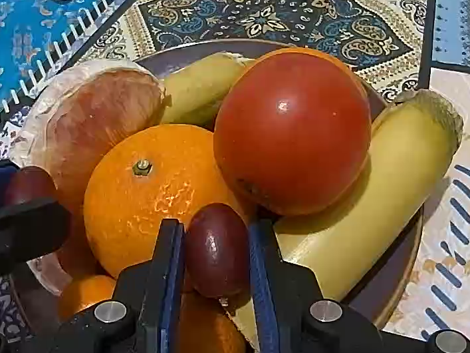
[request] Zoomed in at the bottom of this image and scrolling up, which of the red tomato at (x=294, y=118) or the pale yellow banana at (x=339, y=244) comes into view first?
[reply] the pale yellow banana
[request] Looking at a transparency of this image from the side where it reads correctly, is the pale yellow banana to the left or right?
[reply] right
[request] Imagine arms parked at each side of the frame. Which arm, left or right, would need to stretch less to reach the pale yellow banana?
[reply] right
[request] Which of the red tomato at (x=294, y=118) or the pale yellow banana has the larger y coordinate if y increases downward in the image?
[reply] the pale yellow banana
